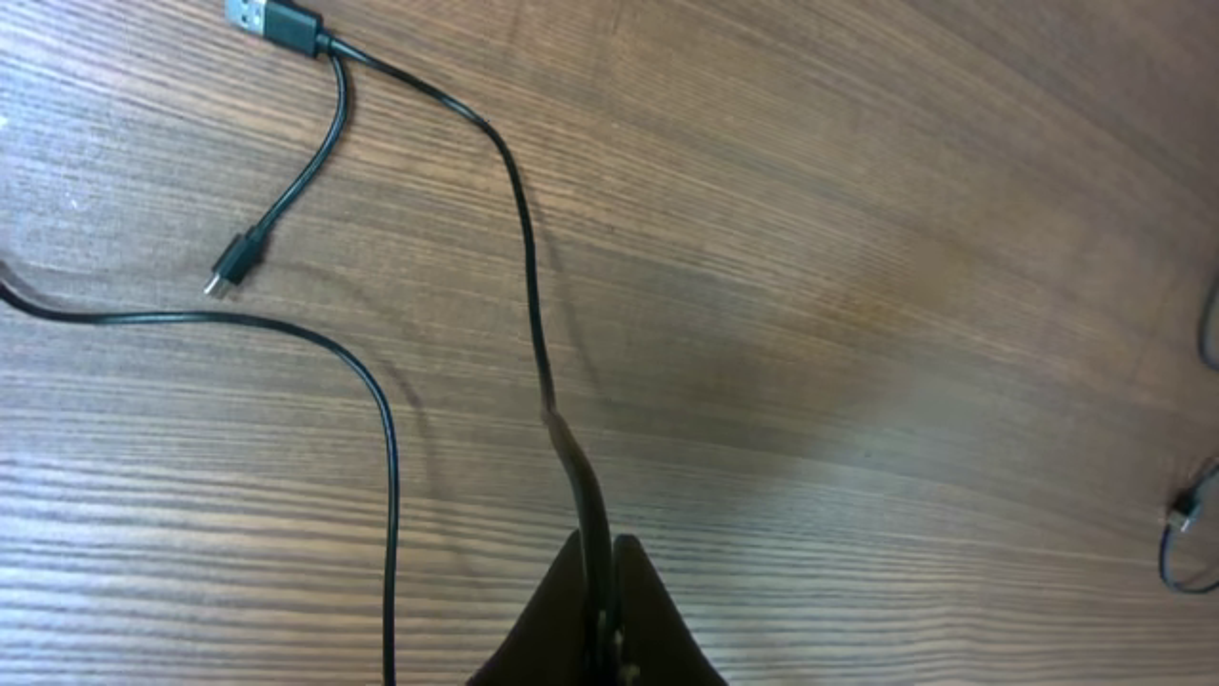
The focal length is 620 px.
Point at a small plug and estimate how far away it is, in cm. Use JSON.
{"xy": [242, 254], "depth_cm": 21.3}
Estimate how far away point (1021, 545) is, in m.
0.426
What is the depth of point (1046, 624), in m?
0.457
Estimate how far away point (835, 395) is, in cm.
33.2
